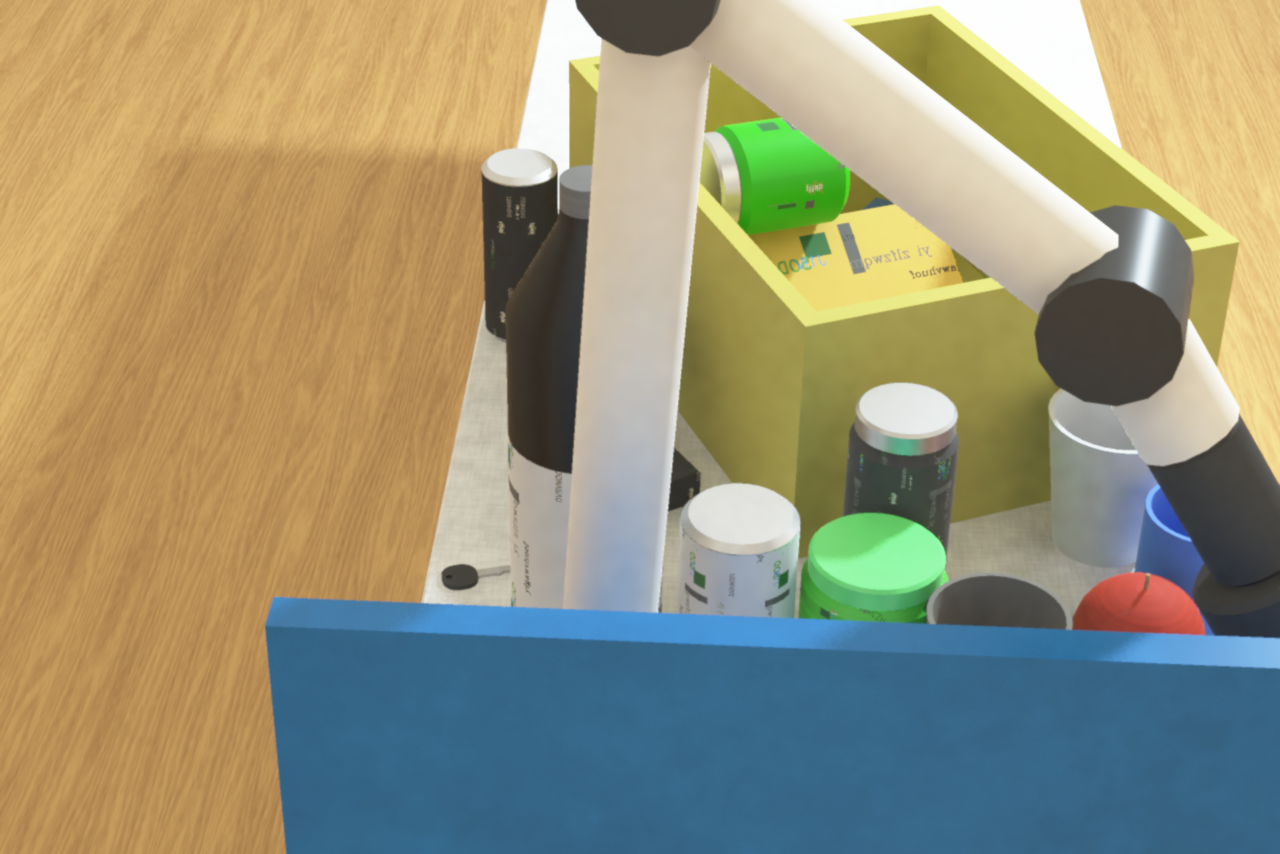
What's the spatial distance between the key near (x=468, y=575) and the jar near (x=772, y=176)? about 0.34m
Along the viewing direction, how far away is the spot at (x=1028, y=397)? about 1.44m
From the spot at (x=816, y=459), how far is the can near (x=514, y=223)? about 0.32m
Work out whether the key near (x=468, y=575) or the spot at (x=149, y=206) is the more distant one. the spot at (x=149, y=206)
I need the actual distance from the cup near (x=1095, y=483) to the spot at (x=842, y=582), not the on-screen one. about 0.22m
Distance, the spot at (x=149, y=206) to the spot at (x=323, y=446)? about 0.68m
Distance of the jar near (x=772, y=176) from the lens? about 1.52m
